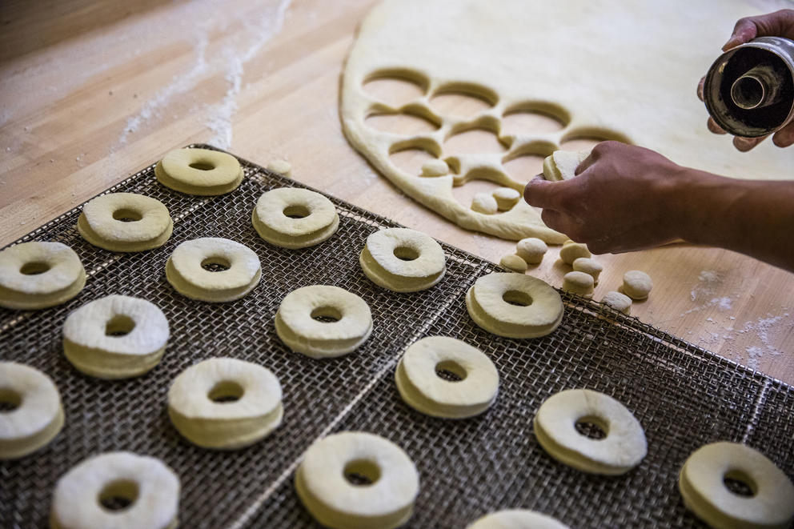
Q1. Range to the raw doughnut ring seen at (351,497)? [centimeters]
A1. 66 cm.

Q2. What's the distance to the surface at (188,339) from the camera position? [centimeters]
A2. 76 cm.

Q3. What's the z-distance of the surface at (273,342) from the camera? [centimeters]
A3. 77 cm.

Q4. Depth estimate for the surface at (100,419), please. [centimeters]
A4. 70 cm.

